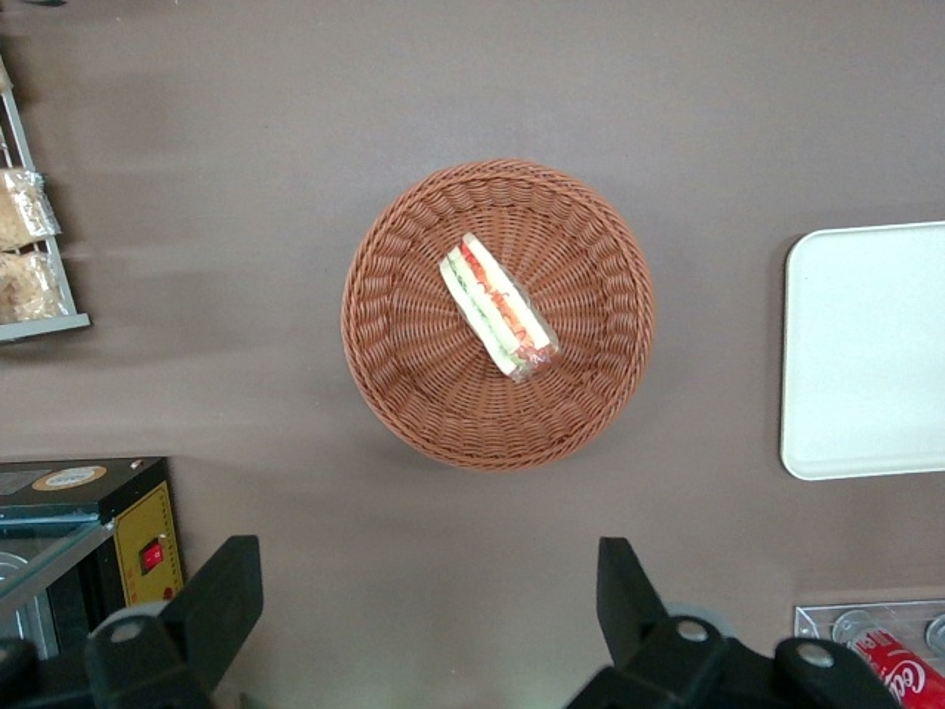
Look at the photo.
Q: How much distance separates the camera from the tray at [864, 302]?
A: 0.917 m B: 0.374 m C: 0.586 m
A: C: 0.586 m
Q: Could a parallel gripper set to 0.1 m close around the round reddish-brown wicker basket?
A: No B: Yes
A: A: No
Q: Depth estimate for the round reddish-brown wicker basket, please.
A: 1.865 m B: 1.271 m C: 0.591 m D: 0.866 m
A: C: 0.591 m
